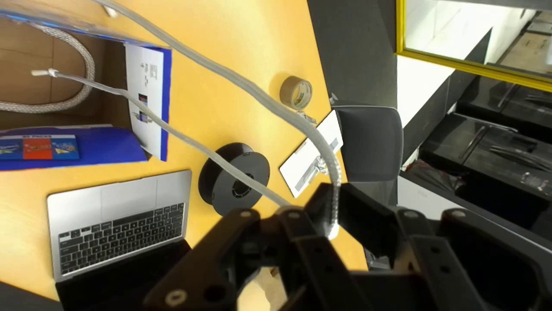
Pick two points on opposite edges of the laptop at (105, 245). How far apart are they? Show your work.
True size ≈ 29.9 cm
Edges: (52, 252), (184, 235)
Size in the image = √((184 − 52)² + (252 − 235)²) = 133 px
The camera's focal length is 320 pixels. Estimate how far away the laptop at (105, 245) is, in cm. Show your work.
Depth = focal length × true size / size in the image = 320 × 29.9 / 133 = 71.9 cm
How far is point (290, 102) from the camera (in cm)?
89.8
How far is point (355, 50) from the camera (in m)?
2.85
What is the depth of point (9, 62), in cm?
48.1
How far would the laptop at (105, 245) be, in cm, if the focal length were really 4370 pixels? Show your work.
Depth = focal length × true size / size in the image = 4370 × 29.9 / 133 = 982.4 cm
